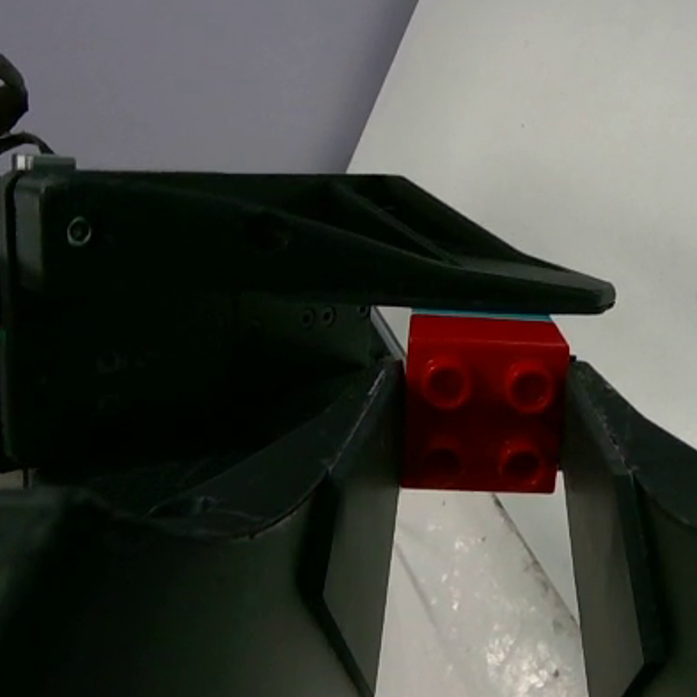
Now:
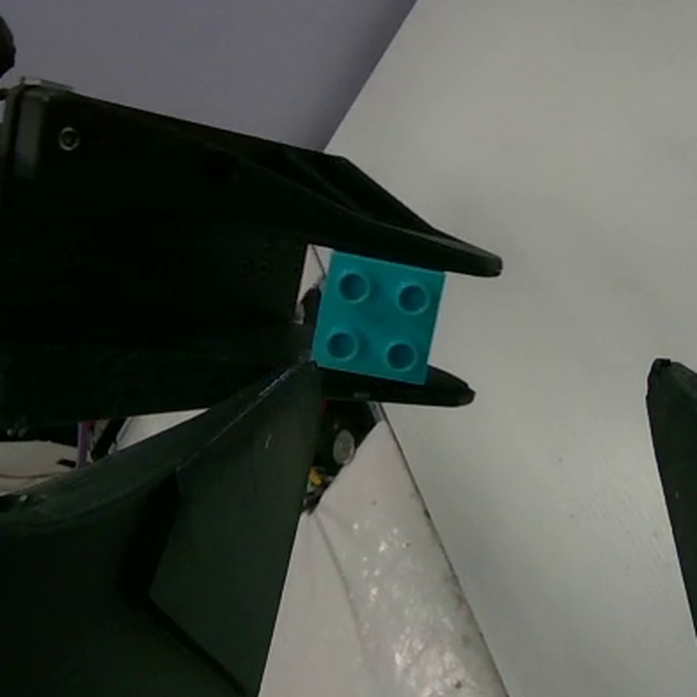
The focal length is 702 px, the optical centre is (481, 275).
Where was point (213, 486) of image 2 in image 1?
on the gripper
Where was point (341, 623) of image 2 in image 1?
[427, 632]
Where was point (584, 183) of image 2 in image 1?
[607, 139]
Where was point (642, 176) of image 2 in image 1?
[666, 118]
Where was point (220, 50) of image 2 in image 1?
[232, 86]
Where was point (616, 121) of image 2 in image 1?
[630, 71]
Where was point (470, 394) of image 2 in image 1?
moved
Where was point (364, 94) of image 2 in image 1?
[377, 107]
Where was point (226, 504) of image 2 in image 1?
on the gripper
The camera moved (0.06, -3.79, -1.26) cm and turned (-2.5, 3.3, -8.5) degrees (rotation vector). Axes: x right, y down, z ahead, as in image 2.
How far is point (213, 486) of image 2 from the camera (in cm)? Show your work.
In image 1: it moves with the camera, so can't triangulate
Depth ~ 9.4 cm
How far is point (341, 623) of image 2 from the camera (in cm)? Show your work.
In image 1: (427, 632)
Lens distortion: small
Corrected for the turn = (427, 632) rotated by (2.5, -3.3, 8.5) degrees = (338, 582)
Shift in y = 582 - 623 = -41 px
Pixels from centre = 582 - 275 = 307 px
Depth = (focal length * move down - pixels from centre * move ahead) / shift = (702 * (-3.79) - 307 * (-1.26)) / (-41) = (-2660.58 - (-386.82)) / (-41) = -2273.76 / (-41) = 55.5 cm
